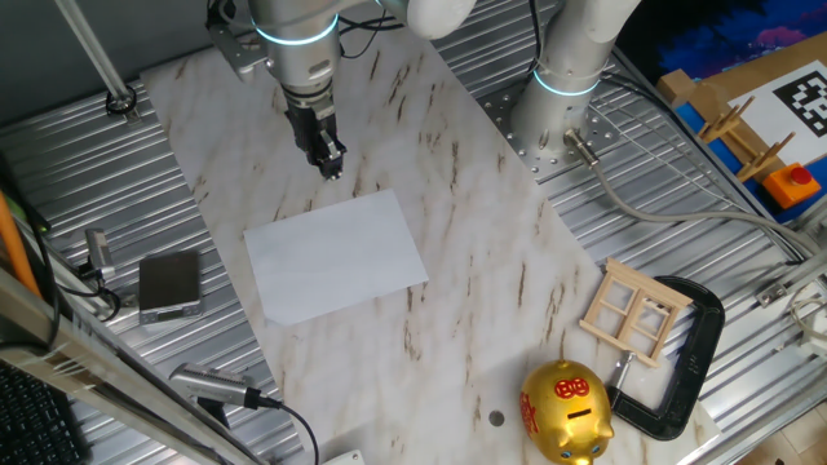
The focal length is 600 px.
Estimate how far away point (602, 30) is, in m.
0.94
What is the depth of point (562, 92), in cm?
107.3
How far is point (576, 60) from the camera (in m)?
1.00
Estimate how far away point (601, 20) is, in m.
0.91
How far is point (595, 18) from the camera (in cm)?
90.8
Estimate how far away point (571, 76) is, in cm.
103.6
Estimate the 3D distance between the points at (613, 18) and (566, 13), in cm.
7.4
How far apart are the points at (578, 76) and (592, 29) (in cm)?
11.2
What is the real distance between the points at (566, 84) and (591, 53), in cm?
7.9
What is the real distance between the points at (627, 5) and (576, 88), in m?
0.18
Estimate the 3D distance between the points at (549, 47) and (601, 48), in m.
0.09
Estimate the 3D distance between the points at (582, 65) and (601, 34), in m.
0.07
